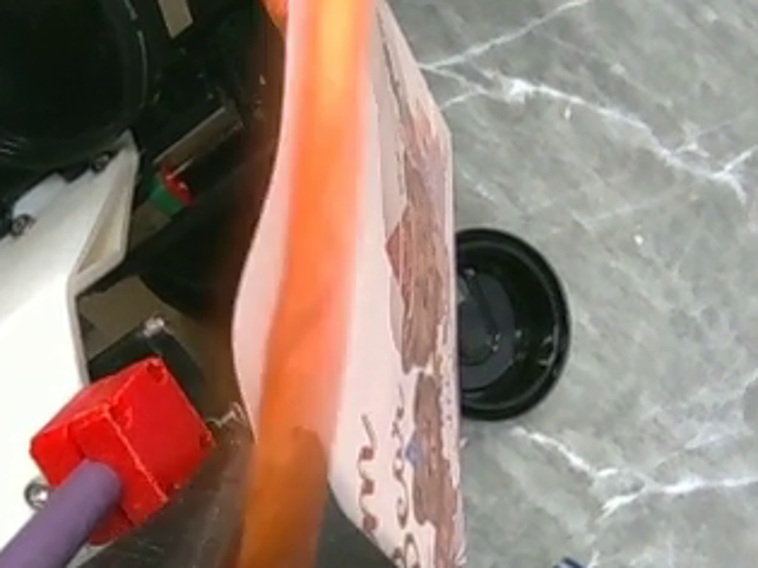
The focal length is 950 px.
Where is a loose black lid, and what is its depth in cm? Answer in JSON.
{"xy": [508, 323], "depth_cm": 46.2}
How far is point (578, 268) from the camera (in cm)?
48.7
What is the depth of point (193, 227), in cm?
18.6
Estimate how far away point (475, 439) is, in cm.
45.4
